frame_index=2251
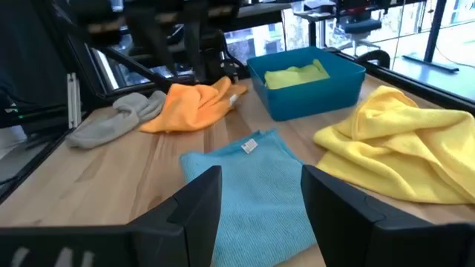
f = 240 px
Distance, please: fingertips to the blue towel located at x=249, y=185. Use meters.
My estimate: 0.208 metres.
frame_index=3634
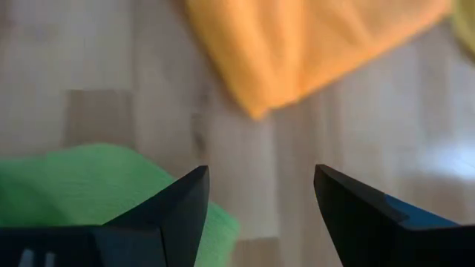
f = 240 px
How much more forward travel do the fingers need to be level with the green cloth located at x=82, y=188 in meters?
The green cloth located at x=82, y=188: 0.009 metres.
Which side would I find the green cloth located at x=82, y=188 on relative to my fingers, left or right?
From what I can see, left.
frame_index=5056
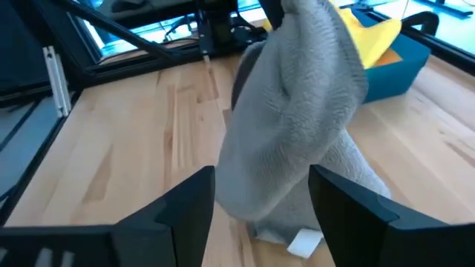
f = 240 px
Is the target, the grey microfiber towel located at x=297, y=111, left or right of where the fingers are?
That's right.
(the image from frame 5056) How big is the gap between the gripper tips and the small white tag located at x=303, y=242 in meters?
Around 0.145 metres to the small white tag located at x=303, y=242.
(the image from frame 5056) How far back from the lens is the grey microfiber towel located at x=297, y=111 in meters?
Looks like 0.123 metres.
